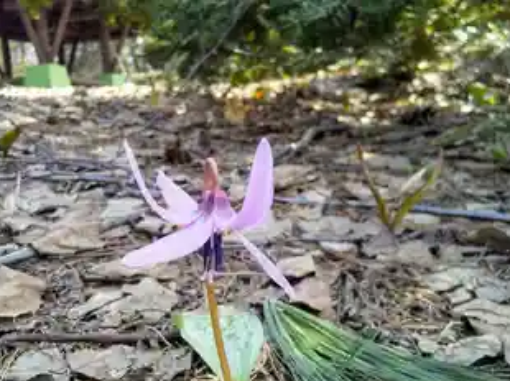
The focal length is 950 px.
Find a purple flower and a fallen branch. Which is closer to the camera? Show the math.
Purple flower: at (208, 217), depth ≈ 32.7 cm
Fallen branch: at (428, 211), depth ≈ 64.0 cm
Compare the depths: 32.7 < 64.0
Answer: purple flower
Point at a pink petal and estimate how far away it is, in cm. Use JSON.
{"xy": [257, 189], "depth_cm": 31.7}
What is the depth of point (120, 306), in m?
0.48
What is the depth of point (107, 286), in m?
0.51
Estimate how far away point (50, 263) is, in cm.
54.1
